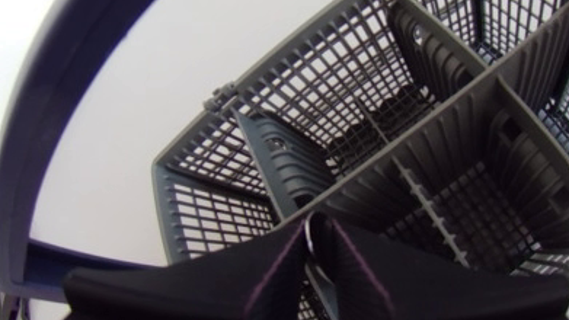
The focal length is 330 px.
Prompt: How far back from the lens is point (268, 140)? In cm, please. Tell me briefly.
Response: From the viewpoint of this photo, point (268, 140) is 17 centimetres away.

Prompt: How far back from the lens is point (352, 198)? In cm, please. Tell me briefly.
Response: From the viewpoint of this photo, point (352, 198) is 13 centimetres away.

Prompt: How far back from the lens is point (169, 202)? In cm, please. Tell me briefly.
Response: From the viewpoint of this photo, point (169, 202) is 17 centimetres away.

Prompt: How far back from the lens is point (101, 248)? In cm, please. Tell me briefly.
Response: From the viewpoint of this photo, point (101, 248) is 40 centimetres away.

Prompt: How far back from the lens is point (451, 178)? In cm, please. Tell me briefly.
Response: From the viewpoint of this photo, point (451, 178) is 17 centimetres away.

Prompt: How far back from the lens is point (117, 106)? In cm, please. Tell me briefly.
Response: From the viewpoint of this photo, point (117, 106) is 48 centimetres away.

